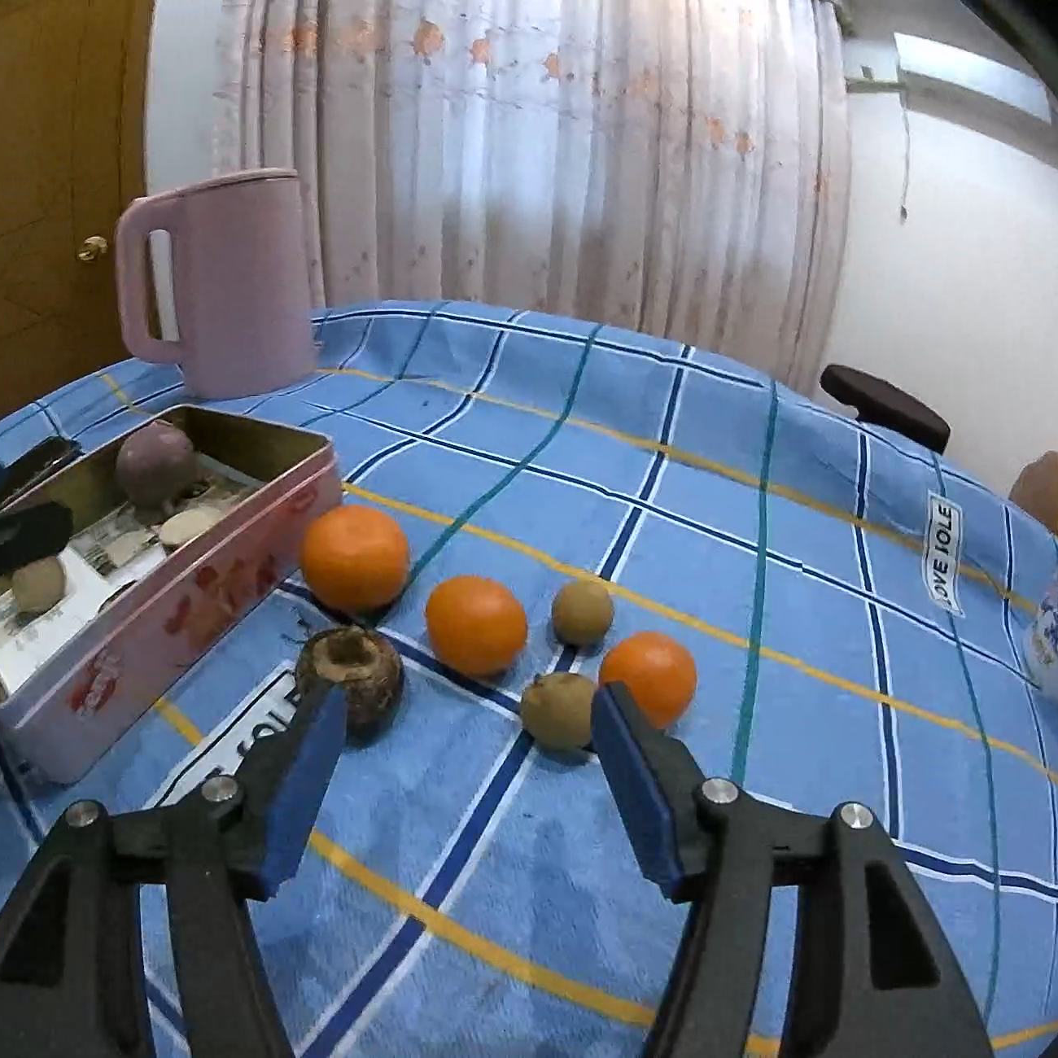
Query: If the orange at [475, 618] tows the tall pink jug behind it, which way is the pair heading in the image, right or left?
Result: Right.
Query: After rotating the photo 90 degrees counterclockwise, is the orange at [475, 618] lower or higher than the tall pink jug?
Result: Higher.
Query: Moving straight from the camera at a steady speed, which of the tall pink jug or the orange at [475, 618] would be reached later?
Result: The tall pink jug.
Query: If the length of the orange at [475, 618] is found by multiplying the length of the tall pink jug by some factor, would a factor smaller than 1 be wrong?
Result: No.
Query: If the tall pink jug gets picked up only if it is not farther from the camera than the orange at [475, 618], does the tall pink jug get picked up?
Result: No.
